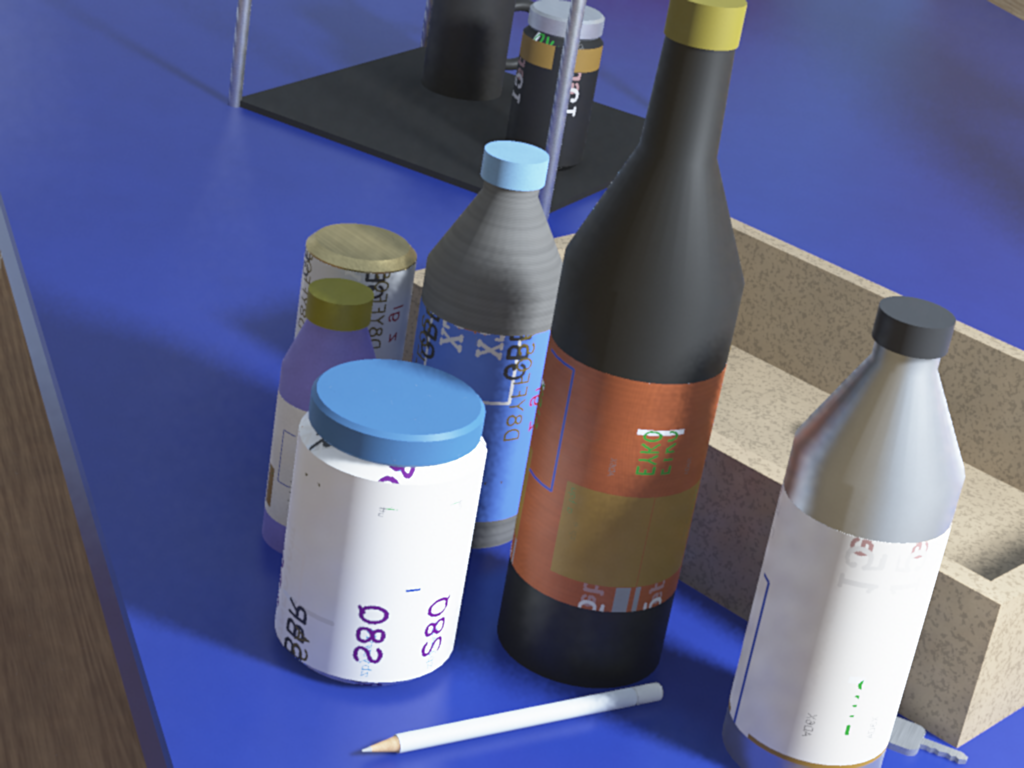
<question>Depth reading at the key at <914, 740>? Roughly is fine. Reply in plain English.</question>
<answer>Measured from the camera, the key at <914, 740> is 859 millimetres away.</answer>
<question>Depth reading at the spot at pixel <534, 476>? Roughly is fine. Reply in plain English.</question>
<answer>Measured from the camera, the spot at pixel <534, 476> is 843 millimetres away.</answer>
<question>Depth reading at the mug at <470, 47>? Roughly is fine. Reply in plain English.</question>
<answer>Measured from the camera, the mug at <470, 47> is 1566 millimetres away.</answer>
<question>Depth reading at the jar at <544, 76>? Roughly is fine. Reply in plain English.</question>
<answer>Measured from the camera, the jar at <544, 76> is 1425 millimetres away.</answer>
